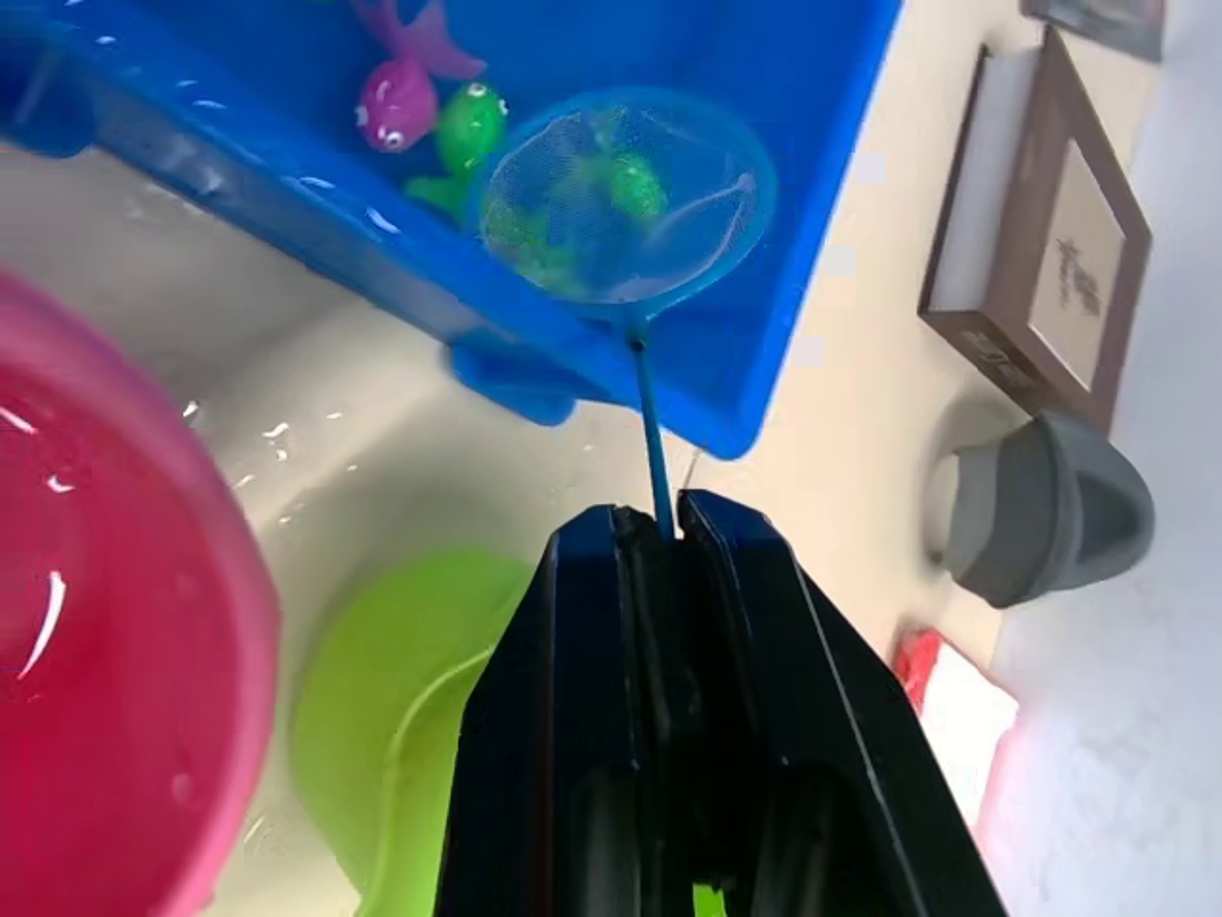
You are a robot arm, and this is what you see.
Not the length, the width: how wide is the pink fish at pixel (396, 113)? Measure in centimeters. 2.2 cm
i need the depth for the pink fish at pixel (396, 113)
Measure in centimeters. 19.0 cm
